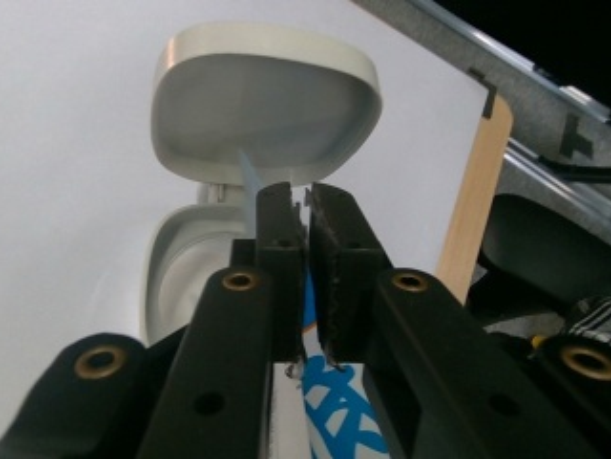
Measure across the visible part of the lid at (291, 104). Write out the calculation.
Actual size ≈ 7.2 cm
Edges: (153, 104), (380, 104)
Size in pixels = 380 - 153 = 227 px
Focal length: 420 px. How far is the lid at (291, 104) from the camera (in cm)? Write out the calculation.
Distance from the camera = focal length * actual size / size in pixels = 420 * 7.2 / 227 = 13.3 cm
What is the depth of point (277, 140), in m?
0.16
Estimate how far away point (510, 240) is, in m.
0.40
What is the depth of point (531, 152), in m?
1.33
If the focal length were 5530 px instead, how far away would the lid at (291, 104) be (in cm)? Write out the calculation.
Distance from the camera = focal length * actual size / size in pixels = 5530 * 7.2 / 227 = 175.4 cm
